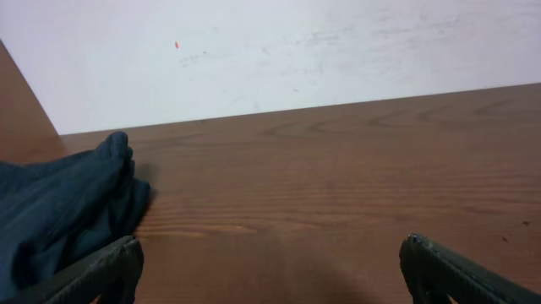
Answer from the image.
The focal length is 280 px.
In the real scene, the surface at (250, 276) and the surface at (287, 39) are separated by 44.2 cm, point to point.
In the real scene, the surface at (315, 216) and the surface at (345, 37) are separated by 37.7 cm, point to point.
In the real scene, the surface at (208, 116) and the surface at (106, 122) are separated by 24.8 cm, point to point.
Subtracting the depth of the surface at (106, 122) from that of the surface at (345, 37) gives -10.8 cm.
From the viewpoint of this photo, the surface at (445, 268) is 7.3 cm away.
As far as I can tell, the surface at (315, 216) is 33.2 cm from the camera.
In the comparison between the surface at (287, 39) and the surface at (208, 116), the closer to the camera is the surface at (287, 39).
